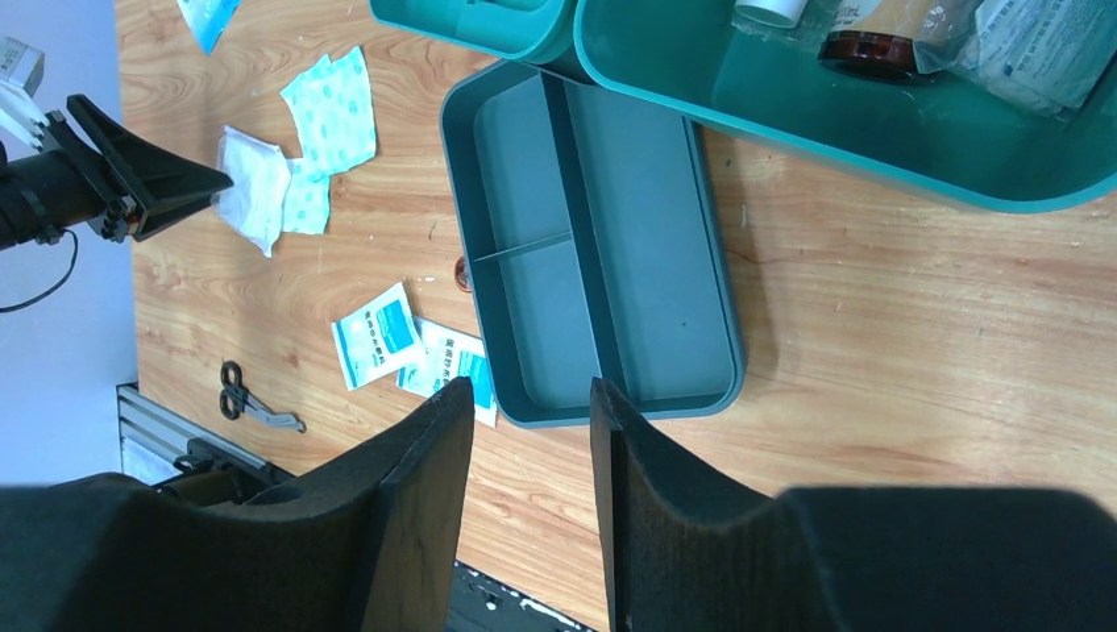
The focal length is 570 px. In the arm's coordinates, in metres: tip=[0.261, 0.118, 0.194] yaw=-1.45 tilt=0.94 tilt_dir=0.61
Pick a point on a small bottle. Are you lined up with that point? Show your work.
Small bottle: at (867, 52)
Where the gripper would land if lowered straight down: (725, 331)
Gap right in the image ≈ 0.065 m
Gap up in the image ≈ 0.113 m
Image right, in the arm's axes = (cos(yaw), sin(yaw)) = (cos(-1.45), sin(-1.45)) = (0.121, -0.993)
Image up, in the arm's axes = (-sin(yaw), cos(yaw)) = (0.993, 0.121)
Move = gap right * image right + gap up * image up = 0.065 * (0.121, -0.993) + 0.113 * (0.993, 0.121) = (0.120, -0.051) m
Goal = tip + move = (0.261, 0.118) + (0.120, -0.051) = (0.381, 0.067) m
Length of the move = sqrt(0.120^2 + (-0.051)^2) = 0.130 m
Lined up (within 0.02 m)? 0.130 >= 0.02, so no
